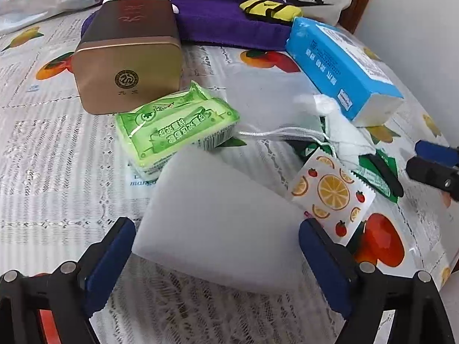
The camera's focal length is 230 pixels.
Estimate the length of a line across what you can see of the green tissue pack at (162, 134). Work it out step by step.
True span: about 7.5 cm
Endpoints: (124, 151), (230, 106)
Span in the image = sqrt((230 - 124)^2 + (151 - 106)^2) = 115 px
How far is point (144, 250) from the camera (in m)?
0.089
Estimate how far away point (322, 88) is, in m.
0.242
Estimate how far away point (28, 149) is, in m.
0.133
